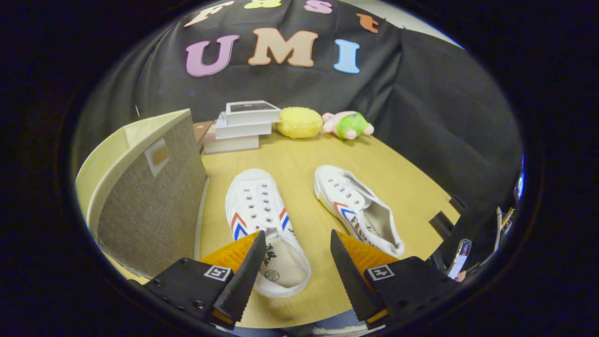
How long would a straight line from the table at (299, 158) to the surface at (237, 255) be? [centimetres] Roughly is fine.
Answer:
Approximately 35 centimetres
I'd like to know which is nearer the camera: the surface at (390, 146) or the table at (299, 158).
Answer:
The table at (299, 158)
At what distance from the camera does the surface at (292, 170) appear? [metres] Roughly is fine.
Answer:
Approximately 0.38 metres
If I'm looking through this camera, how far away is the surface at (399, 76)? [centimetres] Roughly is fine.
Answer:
Approximately 76 centimetres
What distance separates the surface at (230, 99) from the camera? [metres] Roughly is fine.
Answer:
Approximately 0.70 metres
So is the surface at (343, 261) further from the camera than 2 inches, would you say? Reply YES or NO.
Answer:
YES
